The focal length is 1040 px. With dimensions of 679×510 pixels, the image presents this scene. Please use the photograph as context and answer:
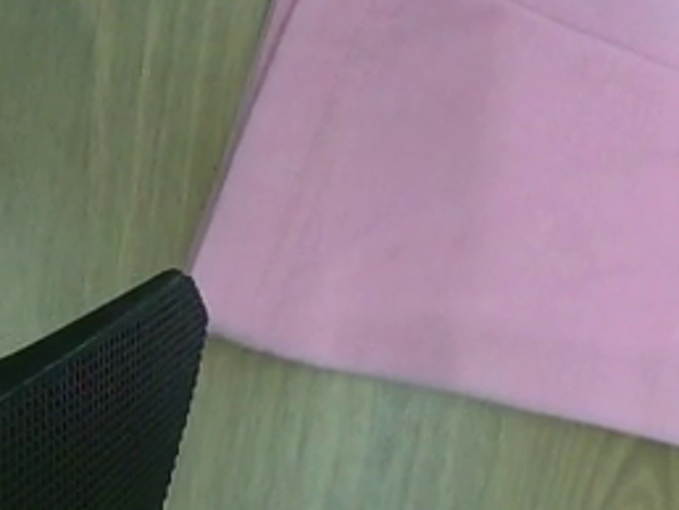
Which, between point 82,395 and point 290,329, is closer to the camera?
point 82,395

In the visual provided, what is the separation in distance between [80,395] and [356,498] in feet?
0.54

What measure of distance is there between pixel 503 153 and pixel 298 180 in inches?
2.11

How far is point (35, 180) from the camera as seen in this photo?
0.839 ft

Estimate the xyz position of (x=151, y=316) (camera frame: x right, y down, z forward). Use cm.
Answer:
(-2.3, 0.7, 13.8)

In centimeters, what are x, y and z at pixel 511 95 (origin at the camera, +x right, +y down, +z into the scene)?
(4.4, -4.1, 26.3)

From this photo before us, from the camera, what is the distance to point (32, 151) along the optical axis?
25.5cm

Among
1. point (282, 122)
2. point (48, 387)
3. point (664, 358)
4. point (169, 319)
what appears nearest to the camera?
point (48, 387)

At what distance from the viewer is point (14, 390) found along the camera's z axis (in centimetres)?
10.8

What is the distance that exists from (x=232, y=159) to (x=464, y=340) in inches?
2.93

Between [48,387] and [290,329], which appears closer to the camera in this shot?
[48,387]

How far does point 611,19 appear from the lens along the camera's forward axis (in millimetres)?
265

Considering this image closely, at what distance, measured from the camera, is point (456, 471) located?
0.902 ft

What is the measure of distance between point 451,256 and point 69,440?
0.16 meters

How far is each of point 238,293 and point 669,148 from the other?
0.12 metres

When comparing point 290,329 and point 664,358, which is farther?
point 664,358

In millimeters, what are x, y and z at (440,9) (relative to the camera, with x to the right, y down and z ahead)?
(25, -61, 256)

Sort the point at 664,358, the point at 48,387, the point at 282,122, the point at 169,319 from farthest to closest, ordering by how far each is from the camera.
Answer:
the point at 664,358, the point at 282,122, the point at 169,319, the point at 48,387

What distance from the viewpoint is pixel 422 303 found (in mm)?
264

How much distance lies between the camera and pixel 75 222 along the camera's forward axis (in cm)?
25.8

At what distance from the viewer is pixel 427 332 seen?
0.873ft

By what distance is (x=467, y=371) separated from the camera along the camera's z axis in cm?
27.1

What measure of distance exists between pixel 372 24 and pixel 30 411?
0.17 meters
